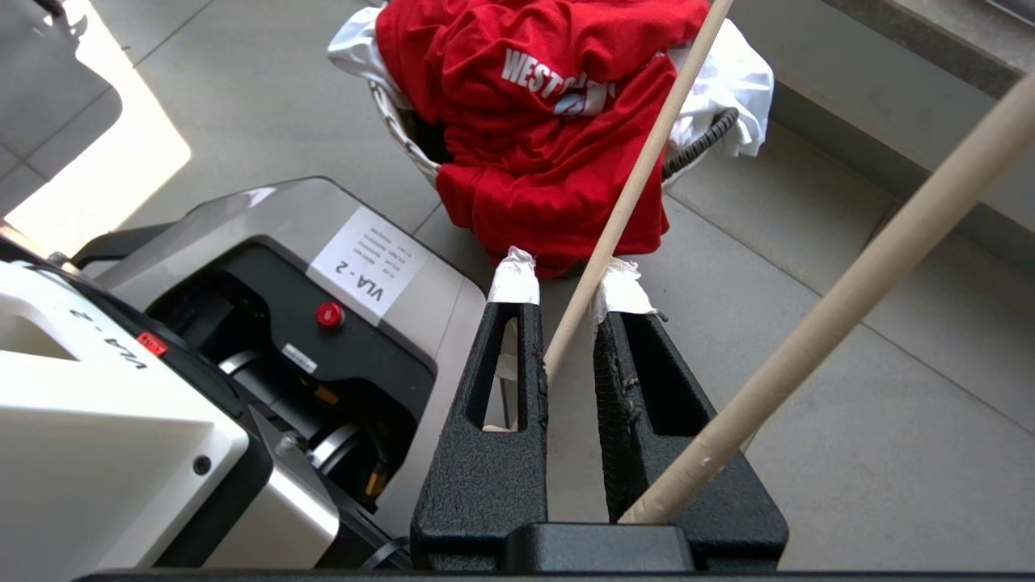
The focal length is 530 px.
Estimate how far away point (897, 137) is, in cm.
76.7
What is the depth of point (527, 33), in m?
0.476
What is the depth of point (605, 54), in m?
0.456
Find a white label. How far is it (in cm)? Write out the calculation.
Pixel: (372, 259)
Endpoints: (334, 235), (402, 289)
Size in pixels = sqrt((402 - 334)**2 + (289 - 235)**2) = 87 px
Actual size ~ 9.8 cm
Depth = focal length * actual size / size in pixels = 530 * 9.8 / 87 = 59.7 cm
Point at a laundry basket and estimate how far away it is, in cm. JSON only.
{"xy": [397, 118], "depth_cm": 54.9}
